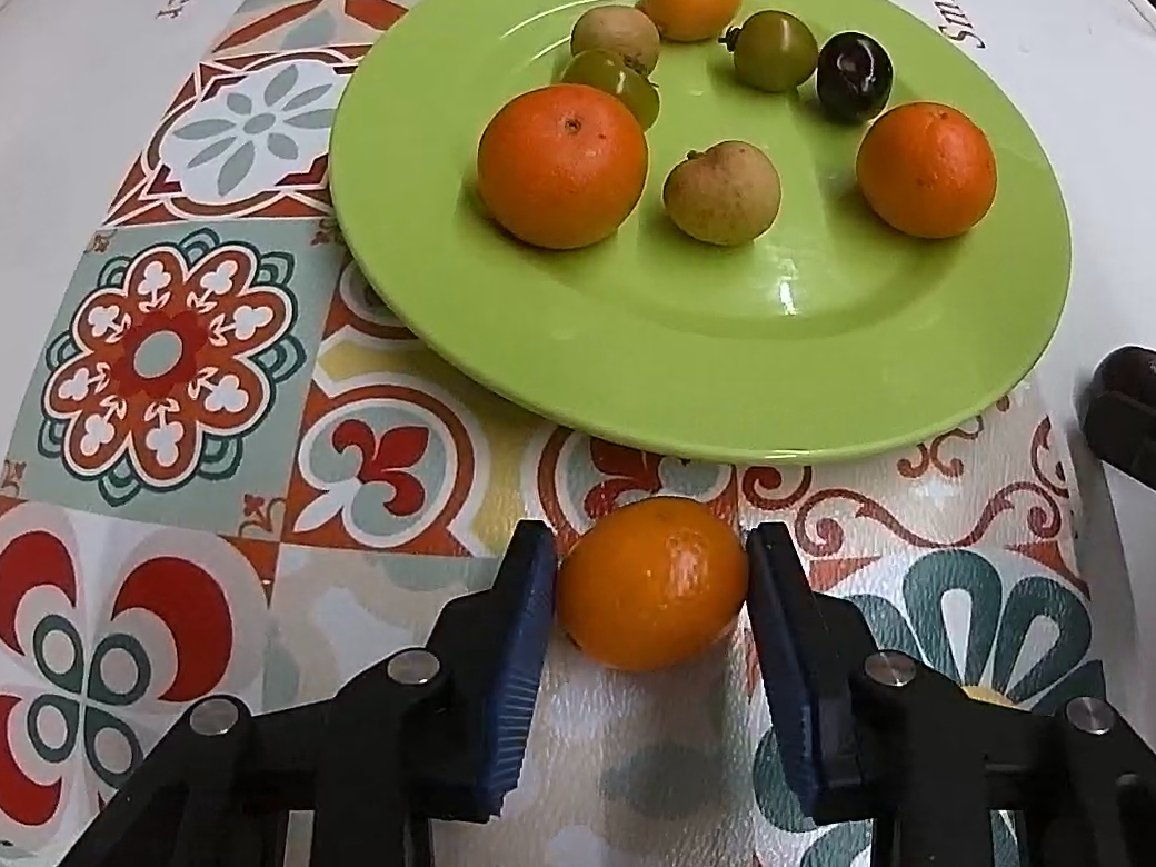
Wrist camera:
Prompt: To pick up the small orange, how wide is it across?
Response: 3.4 cm

Prompt: Would you say the small orange or the green plate is farther from the camera?
Response: The green plate

